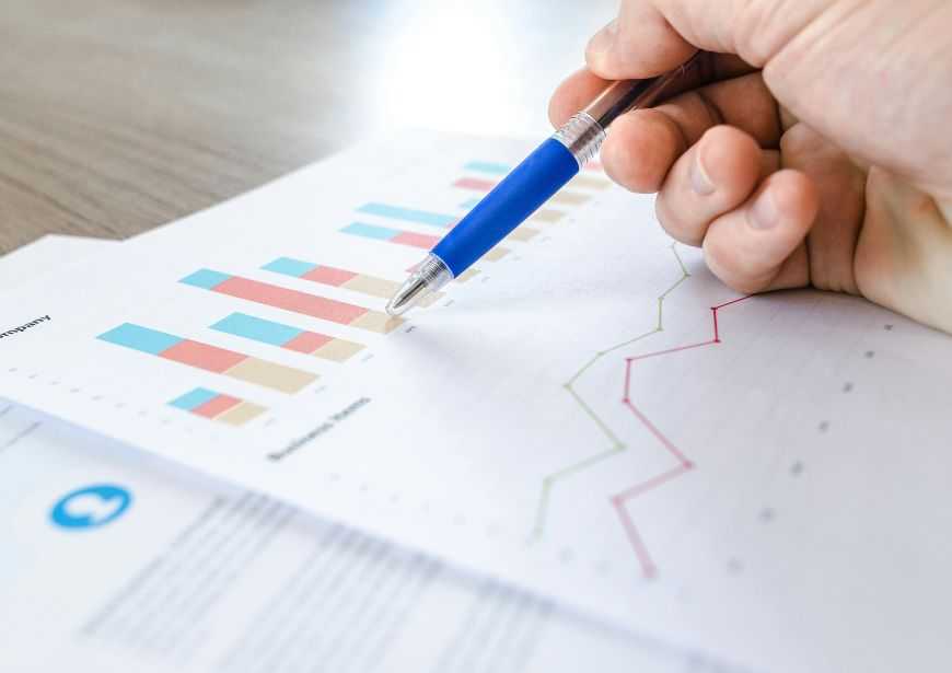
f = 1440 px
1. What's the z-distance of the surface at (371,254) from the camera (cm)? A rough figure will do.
34 centimeters
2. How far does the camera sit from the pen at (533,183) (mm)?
318 millimeters
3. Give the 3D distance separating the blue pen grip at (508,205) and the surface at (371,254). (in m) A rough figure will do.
0.04 meters
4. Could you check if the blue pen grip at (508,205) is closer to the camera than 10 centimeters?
no
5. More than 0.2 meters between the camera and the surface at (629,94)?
yes
